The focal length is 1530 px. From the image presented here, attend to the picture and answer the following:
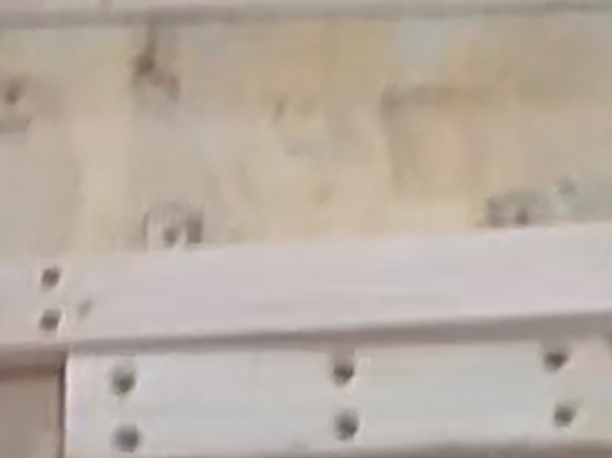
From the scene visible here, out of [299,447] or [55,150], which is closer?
[299,447]

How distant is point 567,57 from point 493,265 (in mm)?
163

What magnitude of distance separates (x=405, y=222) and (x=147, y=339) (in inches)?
6.19

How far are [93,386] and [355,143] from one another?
211mm

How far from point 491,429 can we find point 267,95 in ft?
0.784

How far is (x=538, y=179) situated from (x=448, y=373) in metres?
0.146

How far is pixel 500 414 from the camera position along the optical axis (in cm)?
69.6

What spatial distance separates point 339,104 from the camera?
83.2 cm

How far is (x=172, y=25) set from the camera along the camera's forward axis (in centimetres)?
85.4

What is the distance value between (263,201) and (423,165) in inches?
3.52

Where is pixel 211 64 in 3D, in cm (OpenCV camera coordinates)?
(-5.2, -9.1, 84.1)

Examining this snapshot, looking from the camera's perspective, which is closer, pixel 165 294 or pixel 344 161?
pixel 165 294

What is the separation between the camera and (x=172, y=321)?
714 millimetres

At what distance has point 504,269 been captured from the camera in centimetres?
75.2

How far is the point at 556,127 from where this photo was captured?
83.1 cm

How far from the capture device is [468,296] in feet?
2.422

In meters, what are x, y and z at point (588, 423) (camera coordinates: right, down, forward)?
(0.129, 0.089, 0.701)

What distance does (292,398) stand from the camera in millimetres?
700

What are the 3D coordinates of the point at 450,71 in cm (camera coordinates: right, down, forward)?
(8.0, -8.8, 85.3)

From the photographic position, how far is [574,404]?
0.704 m
